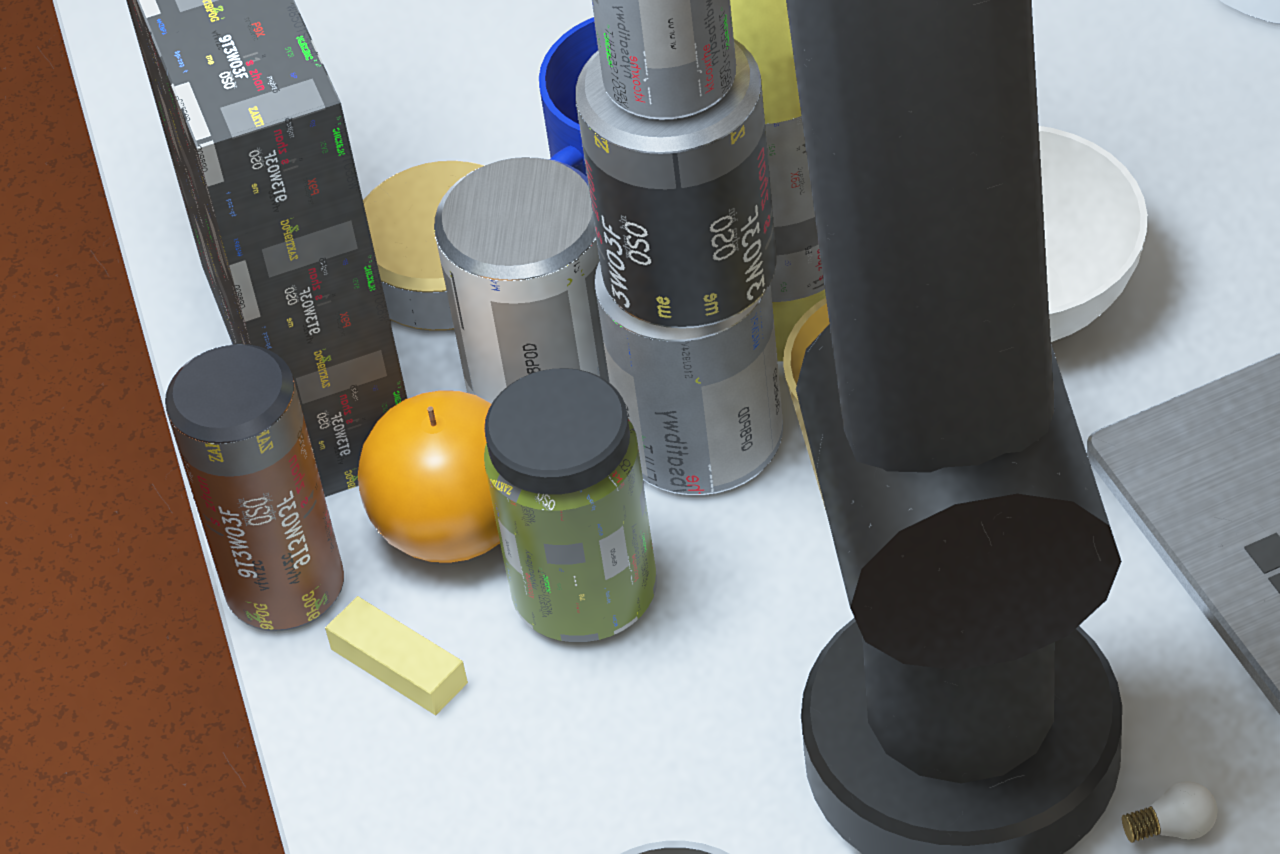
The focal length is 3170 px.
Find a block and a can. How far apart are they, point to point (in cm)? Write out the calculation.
Block: at (396, 655), depth ≈ 133.7 cm
Can: at (681, 202), depth ≈ 125.6 cm
Offset in the image plane ≈ 22.0 cm
Depth offset = 133.7 - 125.6 = 8.1 cm
Total distance = sqrt(offset in the image plane^2 + depth offset^2) = sqrt(22.0^2 + 8.1^2) = 23.4 cm
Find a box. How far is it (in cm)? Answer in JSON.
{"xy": [276, 207], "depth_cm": 128.5}
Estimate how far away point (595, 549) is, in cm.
130.2
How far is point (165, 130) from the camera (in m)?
1.432
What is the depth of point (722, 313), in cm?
130.8
